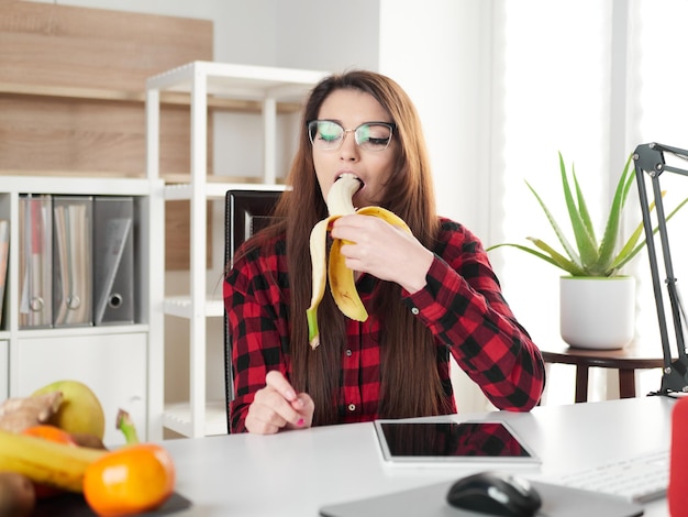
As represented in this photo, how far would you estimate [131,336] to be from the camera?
299 centimetres

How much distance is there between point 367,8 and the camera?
3.25 meters

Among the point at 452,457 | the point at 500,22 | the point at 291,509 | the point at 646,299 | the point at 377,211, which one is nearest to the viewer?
the point at 291,509

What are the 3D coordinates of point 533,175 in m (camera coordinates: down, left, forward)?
(-0.28, -0.64, 3.23)

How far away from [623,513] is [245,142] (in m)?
2.80

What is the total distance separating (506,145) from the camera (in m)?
3.33

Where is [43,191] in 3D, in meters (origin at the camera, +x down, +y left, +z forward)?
(-0.20, 0.90, 2.84)

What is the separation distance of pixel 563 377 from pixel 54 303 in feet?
5.32

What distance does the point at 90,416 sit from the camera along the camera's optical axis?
99 centimetres

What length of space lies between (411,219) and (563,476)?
0.85 metres

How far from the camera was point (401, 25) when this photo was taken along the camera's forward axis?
3.24 meters

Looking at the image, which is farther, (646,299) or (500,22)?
(500,22)

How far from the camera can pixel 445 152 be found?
3367 mm

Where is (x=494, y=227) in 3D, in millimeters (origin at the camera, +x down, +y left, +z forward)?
(-111, -532, 3373)

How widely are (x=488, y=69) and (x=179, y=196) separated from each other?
48.5 inches

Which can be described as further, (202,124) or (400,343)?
(202,124)

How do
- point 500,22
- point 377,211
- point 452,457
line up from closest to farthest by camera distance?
1. point 452,457
2. point 377,211
3. point 500,22

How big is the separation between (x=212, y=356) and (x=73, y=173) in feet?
2.81

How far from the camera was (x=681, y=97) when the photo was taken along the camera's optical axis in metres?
2.73

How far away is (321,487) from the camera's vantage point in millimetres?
1033

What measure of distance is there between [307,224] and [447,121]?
1.65m

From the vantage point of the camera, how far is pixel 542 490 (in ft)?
3.28

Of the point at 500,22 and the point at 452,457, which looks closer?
the point at 452,457
